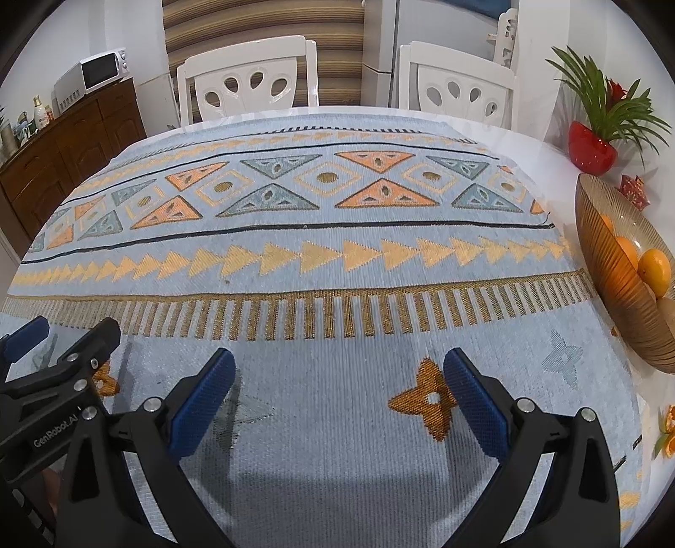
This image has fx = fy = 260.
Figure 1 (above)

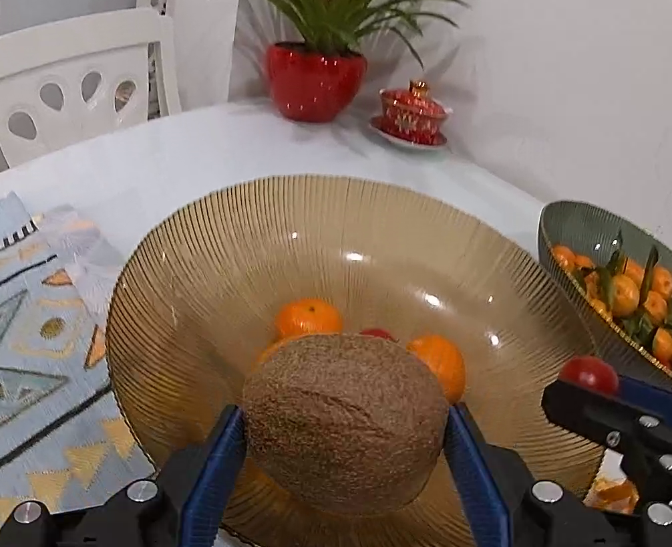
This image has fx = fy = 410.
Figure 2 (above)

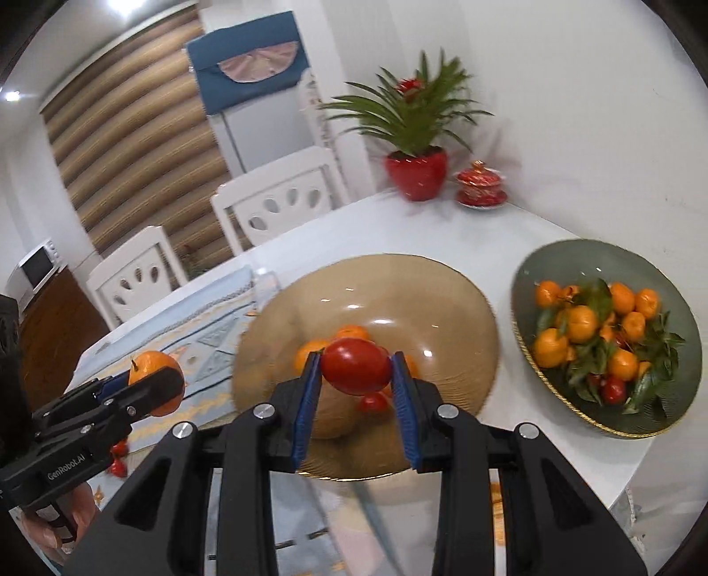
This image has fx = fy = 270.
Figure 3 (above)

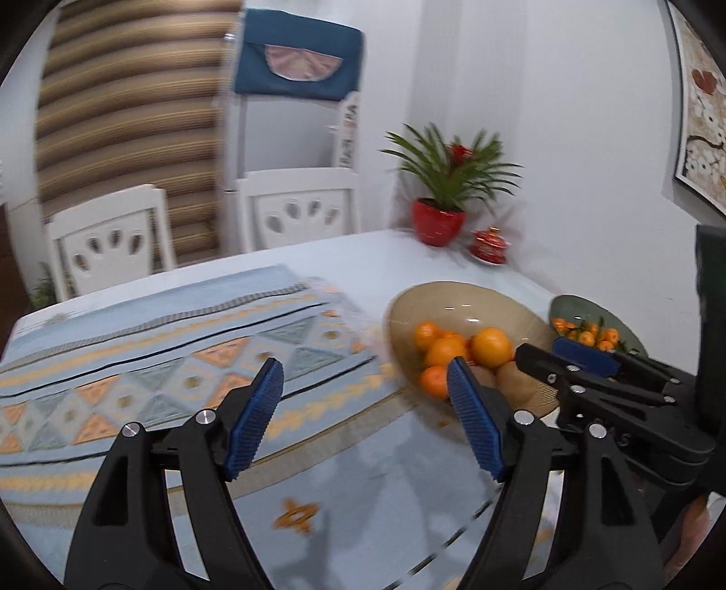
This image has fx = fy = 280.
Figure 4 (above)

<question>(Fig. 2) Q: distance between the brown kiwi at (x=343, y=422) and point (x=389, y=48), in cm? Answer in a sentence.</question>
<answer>Point (x=389, y=48) lies at a distance from the brown kiwi at (x=343, y=422) of about 67.7 centimetres.</answer>
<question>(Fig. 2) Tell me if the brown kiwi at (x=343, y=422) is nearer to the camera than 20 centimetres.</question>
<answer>yep</answer>
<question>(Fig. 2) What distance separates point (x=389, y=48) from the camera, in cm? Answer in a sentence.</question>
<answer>Seen from the camera, point (x=389, y=48) lies at a depth of 62.3 centimetres.</answer>
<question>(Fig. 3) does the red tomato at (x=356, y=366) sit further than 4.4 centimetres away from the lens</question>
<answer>yep</answer>
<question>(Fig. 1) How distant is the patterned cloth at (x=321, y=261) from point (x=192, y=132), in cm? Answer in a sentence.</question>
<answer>The segment joining point (x=192, y=132) and the patterned cloth at (x=321, y=261) has a length of 42.9 centimetres.</answer>
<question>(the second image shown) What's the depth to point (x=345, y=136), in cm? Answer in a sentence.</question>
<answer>Point (x=345, y=136) lies at roughly 59.2 centimetres from the camera.</answer>
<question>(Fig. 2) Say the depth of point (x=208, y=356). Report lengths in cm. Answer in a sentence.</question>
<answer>Measured from the camera, point (x=208, y=356) is 22.4 centimetres away.</answer>
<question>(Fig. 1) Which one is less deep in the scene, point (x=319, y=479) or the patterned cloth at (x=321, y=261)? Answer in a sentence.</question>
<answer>Comparing point (x=319, y=479) with the patterned cloth at (x=321, y=261), the nearer to the camera is point (x=319, y=479).</answer>
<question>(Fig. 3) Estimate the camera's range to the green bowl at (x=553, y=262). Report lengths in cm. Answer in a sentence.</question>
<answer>Looking through the camera, the green bowl at (x=553, y=262) is about 27.5 centimetres away.</answer>
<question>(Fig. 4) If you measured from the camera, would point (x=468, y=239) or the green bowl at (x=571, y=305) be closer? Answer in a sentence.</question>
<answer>Out of point (x=468, y=239) and the green bowl at (x=571, y=305), closest to the camera is the green bowl at (x=571, y=305).</answer>
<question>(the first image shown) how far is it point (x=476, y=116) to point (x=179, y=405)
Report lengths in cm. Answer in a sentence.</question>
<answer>The 3D distance between point (x=476, y=116) and point (x=179, y=405) comes to 77.3 centimetres.</answer>
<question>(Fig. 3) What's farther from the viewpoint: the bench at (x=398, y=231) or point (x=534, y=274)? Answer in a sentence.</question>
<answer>Given the bench at (x=398, y=231) and point (x=534, y=274), the farther one from the lens is the bench at (x=398, y=231).</answer>
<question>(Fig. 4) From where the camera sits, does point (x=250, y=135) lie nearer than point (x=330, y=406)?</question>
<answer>nope</answer>
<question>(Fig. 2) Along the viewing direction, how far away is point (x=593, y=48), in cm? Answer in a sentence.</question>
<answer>The depth of point (x=593, y=48) is 41.9 centimetres.</answer>
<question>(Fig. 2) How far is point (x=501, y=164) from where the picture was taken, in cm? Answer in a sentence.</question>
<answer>Point (x=501, y=164) lies at roughly 58.6 centimetres from the camera.</answer>
